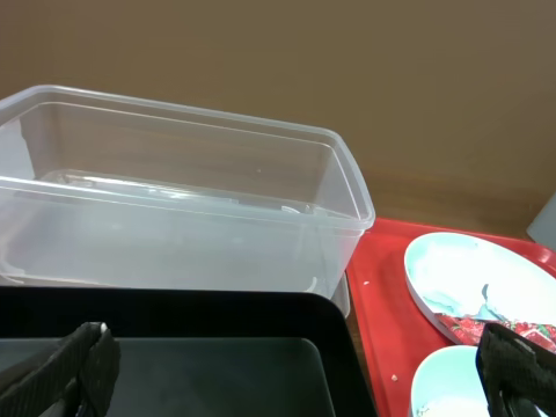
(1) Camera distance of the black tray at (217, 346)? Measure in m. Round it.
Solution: 0.28
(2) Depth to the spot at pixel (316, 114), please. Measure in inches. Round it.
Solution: 23
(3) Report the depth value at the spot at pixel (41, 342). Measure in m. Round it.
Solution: 0.26
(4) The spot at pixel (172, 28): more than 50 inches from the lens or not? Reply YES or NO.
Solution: NO
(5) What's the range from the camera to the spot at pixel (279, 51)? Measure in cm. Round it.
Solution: 53
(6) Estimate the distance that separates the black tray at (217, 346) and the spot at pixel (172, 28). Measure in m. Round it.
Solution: 0.43
